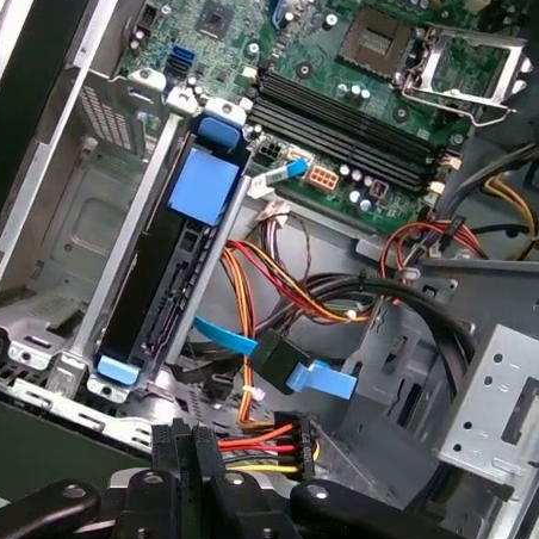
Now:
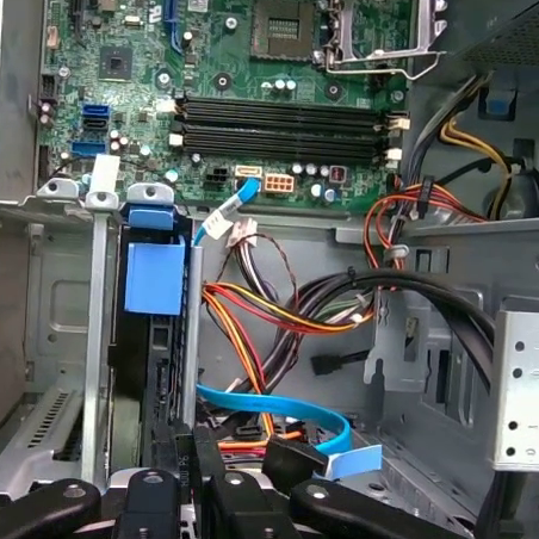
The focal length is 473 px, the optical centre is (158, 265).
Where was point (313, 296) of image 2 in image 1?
[320, 285]
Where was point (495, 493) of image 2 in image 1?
[428, 489]
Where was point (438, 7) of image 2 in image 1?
[523, 68]
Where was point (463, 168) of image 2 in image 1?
[492, 226]
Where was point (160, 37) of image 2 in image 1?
[263, 10]
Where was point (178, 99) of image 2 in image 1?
[261, 69]
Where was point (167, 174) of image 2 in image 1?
hidden
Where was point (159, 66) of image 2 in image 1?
[253, 35]
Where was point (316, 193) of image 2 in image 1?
[353, 200]
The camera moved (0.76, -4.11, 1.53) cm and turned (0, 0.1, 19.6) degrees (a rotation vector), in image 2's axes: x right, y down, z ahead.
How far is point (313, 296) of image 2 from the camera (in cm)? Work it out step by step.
Same point in image 1: (320, 285)
Lens distortion: small
Without the rotation = (320, 285) rotated by (0, -0.1, -19.6) degrees = (316, 230)
Disparity in y = 230 - 296 = -66 px
Pixels from centre = 230 - 265 = -35 px
Depth = (focal length × move down - pixels from centre × move ahead) / disparity = (473 × (-4.11) - (-35) × 1.53) / (-66) = (-1944.03 - (-53.55)) / (-66) = -1890.48 / (-66) = 28.6 cm
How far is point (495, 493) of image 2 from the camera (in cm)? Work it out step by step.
Same point in image 1: (428, 489)
Lens distortion: small
Without the rotation = (428, 489) rotated by (0, -0.1, -19.6) degrees = (486, 385)
Disparity in y = 385 - 493 = -108 px
Pixels from centre = 385 - 265 = 120 px
Depth = (focal length × move down - pixels from centre × move ahead) / disparity = (473 × (-4.11) - 120 × 1.53) / (-108) = (-1944.03 - 183.6) / (-108) = -2127.63 / (-108) = 19.7 cm
